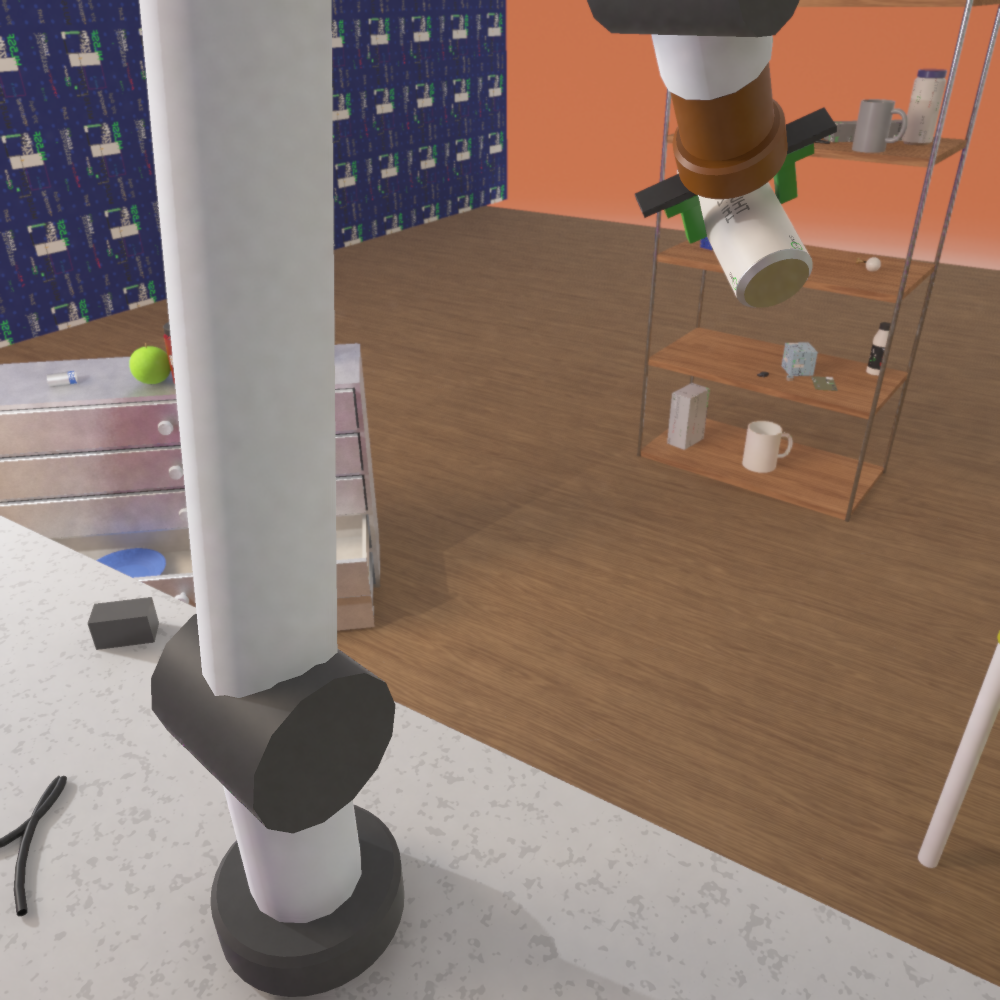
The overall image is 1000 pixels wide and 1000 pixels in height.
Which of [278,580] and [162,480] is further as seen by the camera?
[162,480]

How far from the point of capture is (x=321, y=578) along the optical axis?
37.8 centimetres

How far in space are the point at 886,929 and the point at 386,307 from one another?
300.3cm

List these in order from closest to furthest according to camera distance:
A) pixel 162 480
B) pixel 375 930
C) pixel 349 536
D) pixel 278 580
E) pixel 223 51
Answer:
1. pixel 223 51
2. pixel 278 580
3. pixel 375 930
4. pixel 162 480
5. pixel 349 536

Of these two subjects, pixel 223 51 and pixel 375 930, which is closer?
pixel 223 51

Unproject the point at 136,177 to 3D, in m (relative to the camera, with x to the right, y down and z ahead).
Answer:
(-1.495, -1.326, 3.498)

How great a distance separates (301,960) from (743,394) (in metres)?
2.612

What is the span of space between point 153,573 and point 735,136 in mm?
1584

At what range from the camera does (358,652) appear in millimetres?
1742

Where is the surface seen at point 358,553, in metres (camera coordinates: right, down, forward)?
(-0.308, 0.117, 1.854)

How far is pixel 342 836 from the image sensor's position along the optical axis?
1.497 ft

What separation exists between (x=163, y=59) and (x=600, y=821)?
0.491 m

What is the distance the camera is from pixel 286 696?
14.88 inches

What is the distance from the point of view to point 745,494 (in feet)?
7.442

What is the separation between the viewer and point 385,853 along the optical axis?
50.5 cm

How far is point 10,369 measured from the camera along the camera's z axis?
69.07 inches

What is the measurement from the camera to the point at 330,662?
0.401 metres
